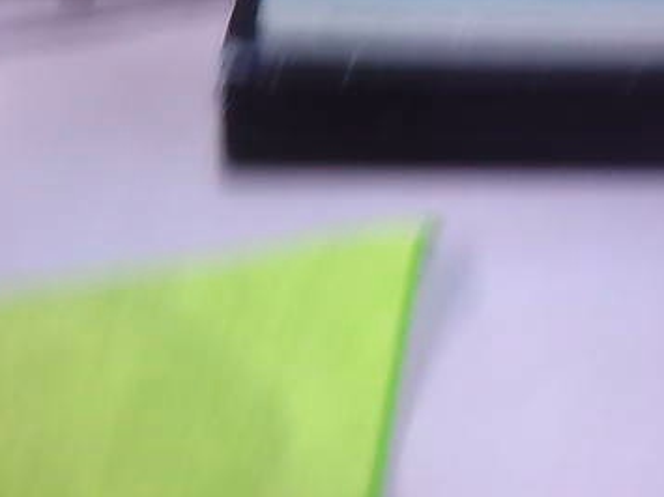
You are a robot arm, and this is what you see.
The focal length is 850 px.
The z-distance from the camera to point (113, 124) is 42.0 cm.
The estimated depth of point (567, 174) from the camera is 37.6 cm.
From where the picture was taken, point (212, 127) is about 41.5 cm away.
The distance between the lens and point (414, 479) is 25.0 cm.
Depth comparison of point (550, 492) and point (427, 348): the farther is point (427, 348).
The segment joining point (427, 348) and point (212, 127) has a length of 17.8 cm.
